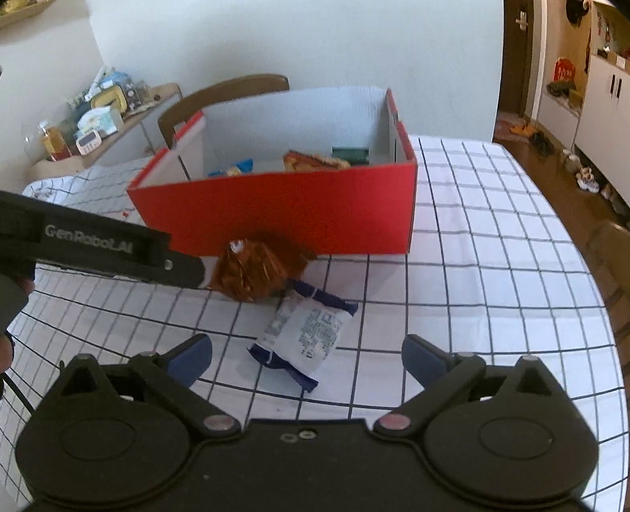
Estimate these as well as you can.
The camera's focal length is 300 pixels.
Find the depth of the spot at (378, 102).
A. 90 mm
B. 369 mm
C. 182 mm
B. 369 mm
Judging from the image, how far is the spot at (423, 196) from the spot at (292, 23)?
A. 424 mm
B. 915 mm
B. 915 mm
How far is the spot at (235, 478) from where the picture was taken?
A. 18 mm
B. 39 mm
B. 39 mm
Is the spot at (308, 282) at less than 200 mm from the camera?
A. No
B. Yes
A. No
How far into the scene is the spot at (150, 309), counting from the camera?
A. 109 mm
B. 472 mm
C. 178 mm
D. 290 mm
D. 290 mm
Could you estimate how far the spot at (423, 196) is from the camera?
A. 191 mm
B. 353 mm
B. 353 mm
